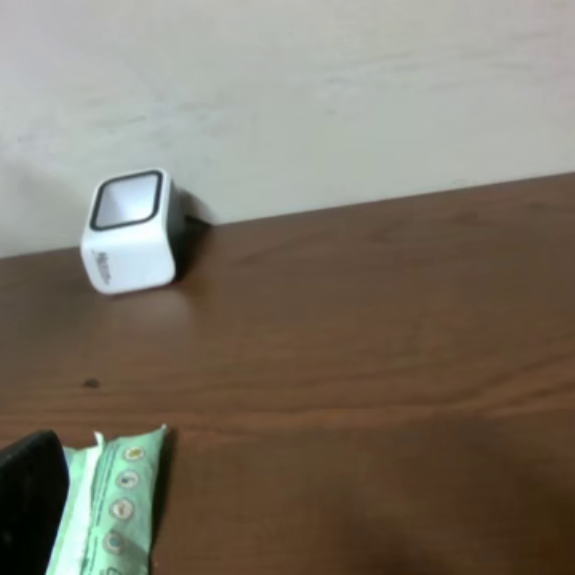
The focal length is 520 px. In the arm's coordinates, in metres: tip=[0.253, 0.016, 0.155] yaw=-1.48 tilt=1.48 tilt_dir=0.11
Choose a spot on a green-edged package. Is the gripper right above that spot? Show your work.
Green-edged package: at (103, 543)
Spot straight below the gripper: below the image
Offset right in the image ≈ -0.136 m
Offset up in the image ≈ 0.090 m
Image right, in the arm's axes = (cos(yaw), sin(yaw)) = (cos(-1.48), sin(-1.48)) = (0.091, -0.996)
Image up, in the arm's axes = (-sin(yaw), cos(yaw)) = (0.996, 0.091)
Move = offset right · image right + offset up · image up = -0.136 · (0.091, -0.996) + 0.090 · (0.996, 0.091) = (0.077, 0.144) m
Target = tip + move = (0.253, 0.016) + (0.077, 0.144) = (0.330, 0.160) m
Distance to move = √(0.077² + 0.144²) = 0.163 m
Lined up (within 0.02 m)? 0.163 ≥ 0.02, so no
